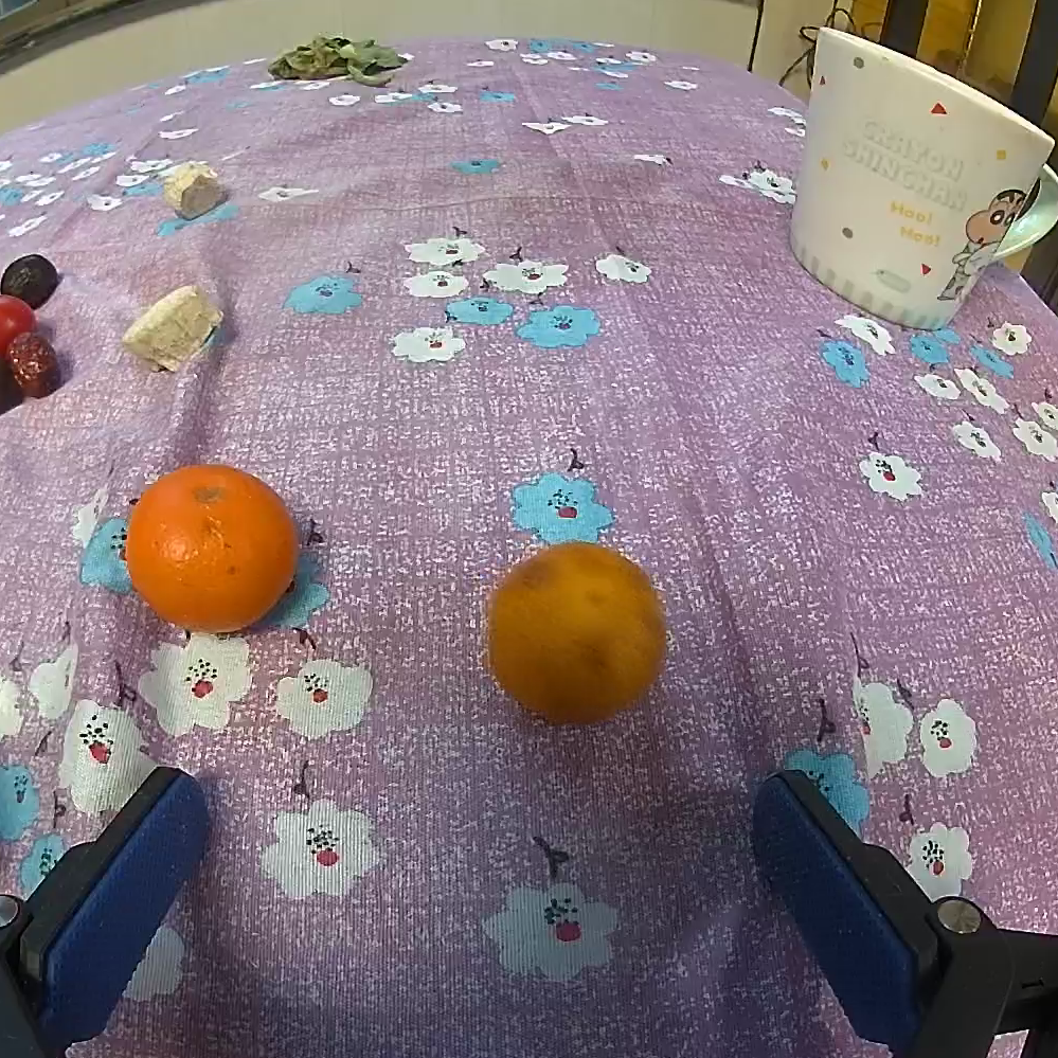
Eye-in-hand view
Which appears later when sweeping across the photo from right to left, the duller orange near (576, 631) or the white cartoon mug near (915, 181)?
the duller orange
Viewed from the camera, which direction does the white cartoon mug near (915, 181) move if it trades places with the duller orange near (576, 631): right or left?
left
